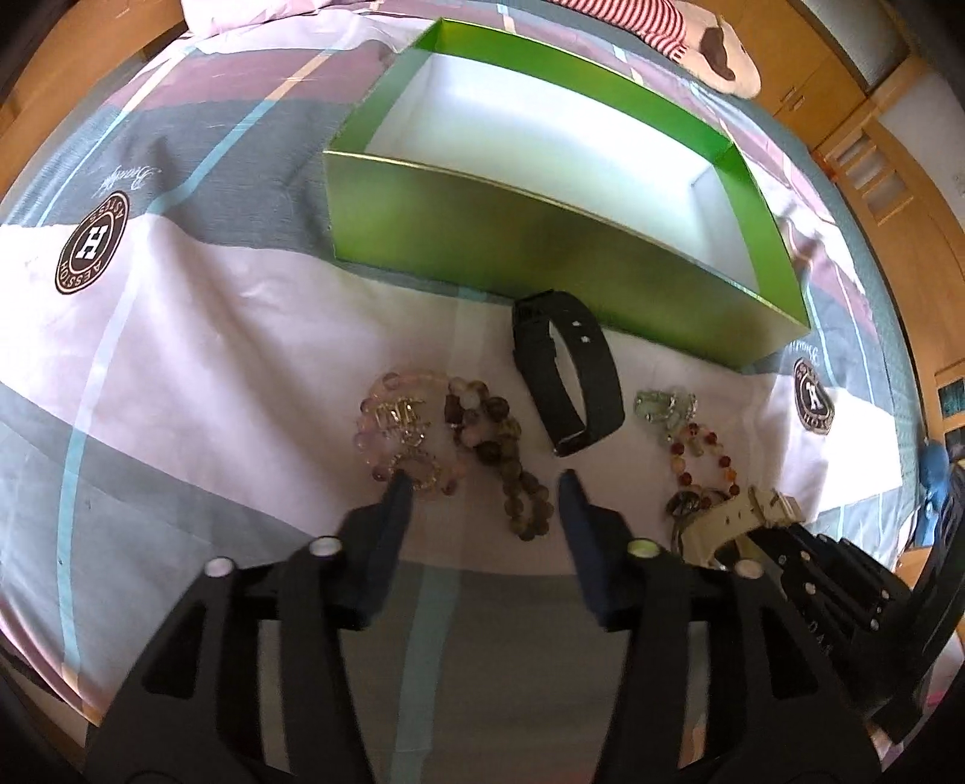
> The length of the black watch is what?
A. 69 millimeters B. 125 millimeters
A
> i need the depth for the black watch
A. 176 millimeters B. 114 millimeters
A
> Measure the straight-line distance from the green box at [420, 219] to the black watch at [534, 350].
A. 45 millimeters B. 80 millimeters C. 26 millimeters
B
